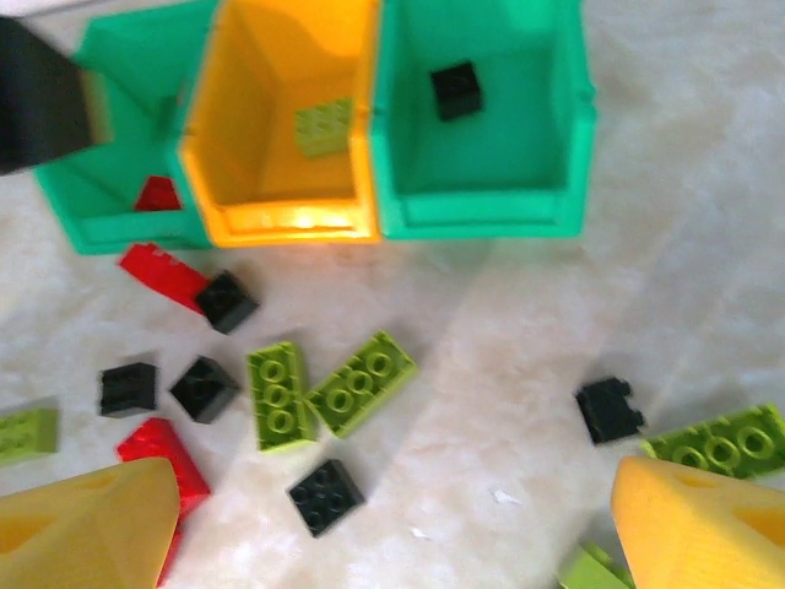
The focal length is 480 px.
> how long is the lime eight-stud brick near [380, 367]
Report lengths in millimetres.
Roughly 64 millimetres.
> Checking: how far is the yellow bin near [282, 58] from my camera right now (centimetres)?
Somewhere near 39 centimetres.
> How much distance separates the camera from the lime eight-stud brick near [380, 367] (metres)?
The camera is 0.29 metres from the lime eight-stud brick near [380, 367].
